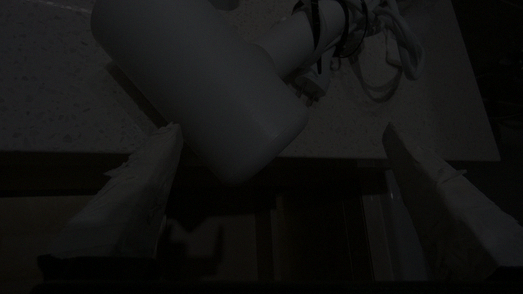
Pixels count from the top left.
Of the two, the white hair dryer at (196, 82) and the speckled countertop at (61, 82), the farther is the speckled countertop.
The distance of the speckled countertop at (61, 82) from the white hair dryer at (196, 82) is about 3.8 inches.
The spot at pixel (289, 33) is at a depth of 7.1 inches.
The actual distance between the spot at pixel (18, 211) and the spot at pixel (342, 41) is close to 40.3 inches.
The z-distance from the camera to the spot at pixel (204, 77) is 5.3 inches.
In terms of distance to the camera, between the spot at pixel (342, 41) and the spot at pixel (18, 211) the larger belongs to the spot at pixel (18, 211).
